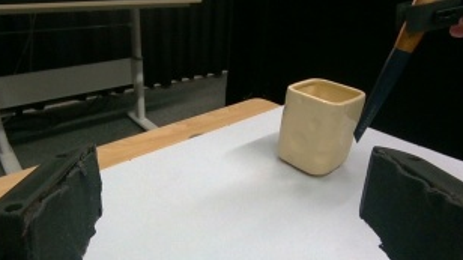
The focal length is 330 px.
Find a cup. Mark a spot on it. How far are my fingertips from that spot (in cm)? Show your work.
Where the fingertips would meet: pixel (229, 174), depth ≈ 11.4 cm
Cup: pixel (323, 102), depth ≈ 39.8 cm
Forward = object depth - fingertip depth = 39.8 - 11.4 = 28.4 cm
Right of the fingertips ≈ 14.0 cm
Down from the fingertips ≈ -6.8 cm
Straight-line distance = √(forward² + right² + down²) = √(28.4² + 14.0² + (-6.8)²) = 32.4 cm
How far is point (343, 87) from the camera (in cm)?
45.2
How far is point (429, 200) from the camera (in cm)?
7.5
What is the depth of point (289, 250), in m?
0.33
